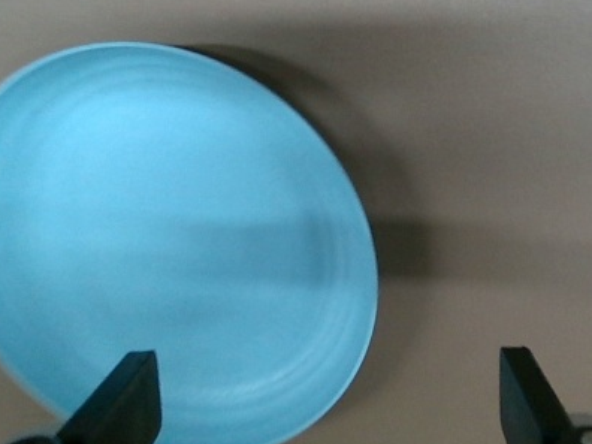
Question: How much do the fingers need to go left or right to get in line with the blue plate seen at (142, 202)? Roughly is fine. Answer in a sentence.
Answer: The lateral move that lines the hand up with the blue plate is 9 cm to the left.

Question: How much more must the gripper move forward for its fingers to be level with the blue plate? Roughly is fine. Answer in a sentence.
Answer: Projected onto the approach axis, the distance from the fingertips to the blue plate comes to 11 cm.

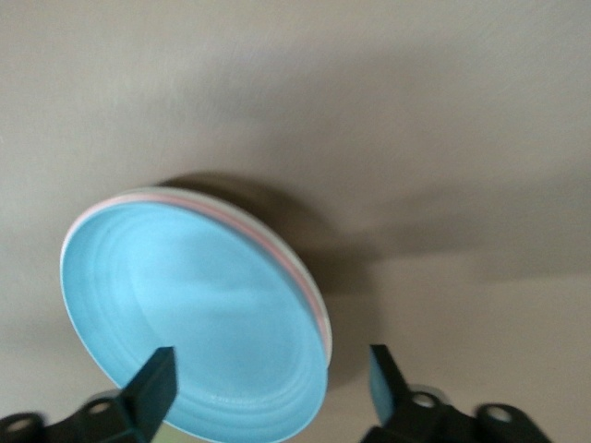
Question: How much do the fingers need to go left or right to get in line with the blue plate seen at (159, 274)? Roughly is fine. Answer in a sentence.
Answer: The lateral move that lines the hand up with the blue plate is 9 cm to the left.

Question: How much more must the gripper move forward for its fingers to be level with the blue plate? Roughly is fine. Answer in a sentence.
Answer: Projected onto the approach axis, the distance from the fingertips to the blue plate comes to 9 cm.

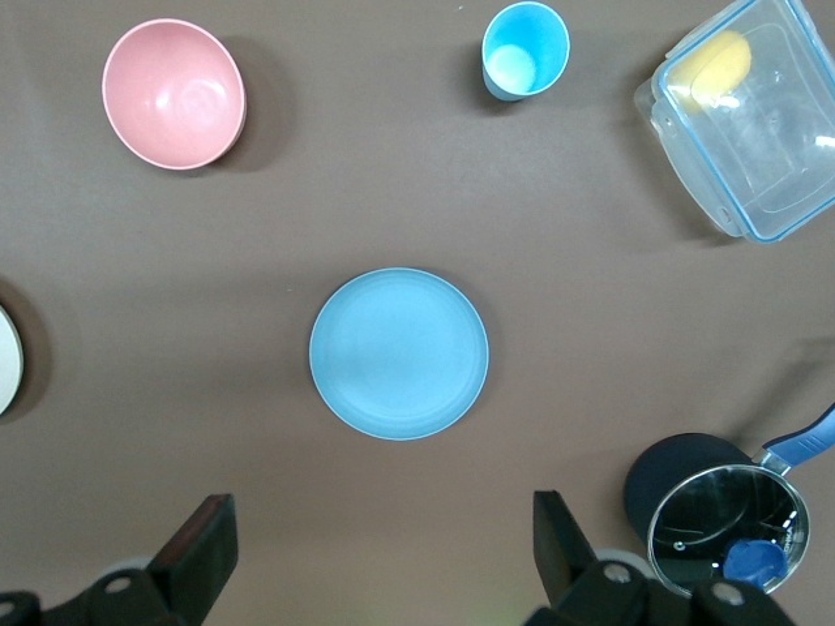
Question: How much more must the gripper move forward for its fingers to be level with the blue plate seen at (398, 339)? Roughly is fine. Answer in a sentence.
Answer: Projected onto the approach axis, the distance from the fingertips to the blue plate comes to 42 cm.

